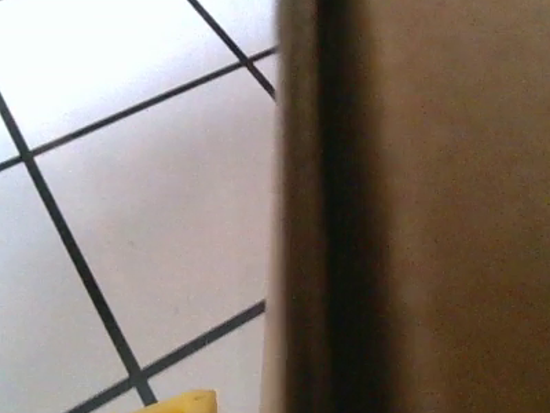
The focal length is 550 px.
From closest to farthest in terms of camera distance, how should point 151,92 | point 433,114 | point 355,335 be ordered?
point 355,335, point 433,114, point 151,92

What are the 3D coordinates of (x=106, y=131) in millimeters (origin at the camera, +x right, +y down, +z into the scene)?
(-67, -30, 213)

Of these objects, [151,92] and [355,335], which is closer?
[355,335]

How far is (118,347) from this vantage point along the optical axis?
0.17m

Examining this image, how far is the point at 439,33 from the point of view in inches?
8.63

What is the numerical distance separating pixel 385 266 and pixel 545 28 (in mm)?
119

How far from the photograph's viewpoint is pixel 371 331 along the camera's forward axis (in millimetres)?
160

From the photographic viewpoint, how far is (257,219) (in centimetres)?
19.4

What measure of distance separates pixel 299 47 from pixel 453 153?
0.09 m

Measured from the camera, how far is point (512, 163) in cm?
18.5

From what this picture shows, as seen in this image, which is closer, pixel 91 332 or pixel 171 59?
pixel 91 332

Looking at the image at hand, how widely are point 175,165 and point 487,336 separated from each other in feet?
0.40

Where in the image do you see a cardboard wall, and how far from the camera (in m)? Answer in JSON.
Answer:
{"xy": [495, 230], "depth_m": 0.173}

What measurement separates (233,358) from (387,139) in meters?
0.09

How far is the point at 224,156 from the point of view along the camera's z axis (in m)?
0.21

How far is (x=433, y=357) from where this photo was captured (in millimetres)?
153

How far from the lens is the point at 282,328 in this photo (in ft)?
0.56

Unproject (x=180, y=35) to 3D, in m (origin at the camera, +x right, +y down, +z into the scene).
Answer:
(-0.043, -0.078, 0.246)
